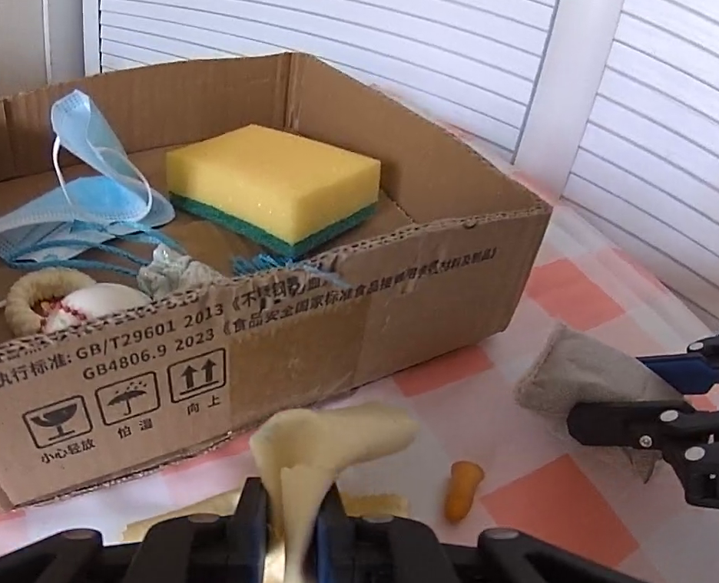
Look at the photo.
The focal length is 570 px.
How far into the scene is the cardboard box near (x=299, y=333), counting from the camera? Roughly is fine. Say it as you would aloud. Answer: nineteen centimetres
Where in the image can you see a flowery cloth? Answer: flowery cloth not found
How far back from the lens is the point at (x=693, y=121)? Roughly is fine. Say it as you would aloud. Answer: thirty-eight centimetres
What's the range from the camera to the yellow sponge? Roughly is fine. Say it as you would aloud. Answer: twenty-seven centimetres
